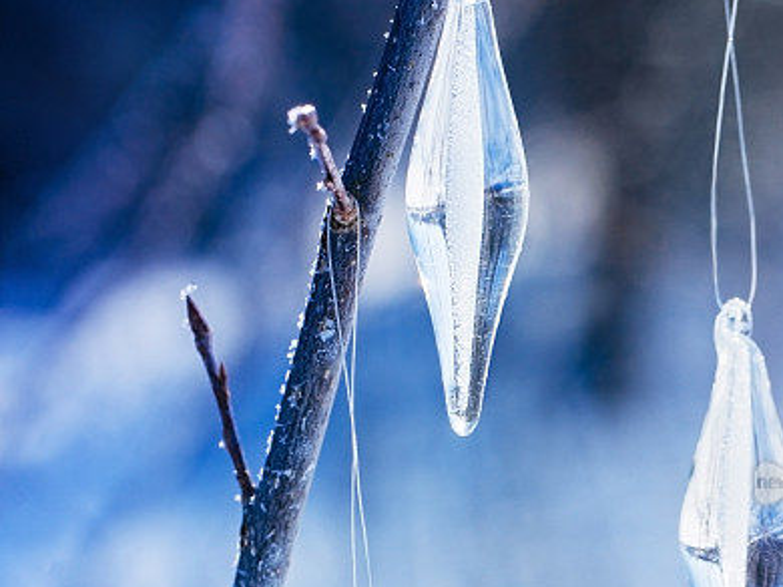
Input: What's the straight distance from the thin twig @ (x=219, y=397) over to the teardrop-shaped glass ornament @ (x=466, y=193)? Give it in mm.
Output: I'd say 58 millimetres.
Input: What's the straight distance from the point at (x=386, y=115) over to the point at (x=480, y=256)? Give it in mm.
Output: I'd say 33 millimetres.
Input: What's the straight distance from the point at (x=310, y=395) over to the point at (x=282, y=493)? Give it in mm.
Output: I'd say 20 millimetres.
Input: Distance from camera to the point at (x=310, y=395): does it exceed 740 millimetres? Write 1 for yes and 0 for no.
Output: 0
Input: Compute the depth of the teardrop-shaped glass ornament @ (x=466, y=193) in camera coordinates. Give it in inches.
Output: 12.8 inches, roughly.
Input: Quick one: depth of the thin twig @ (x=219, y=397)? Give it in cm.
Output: The camera is 32.9 centimetres from the thin twig @ (x=219, y=397).
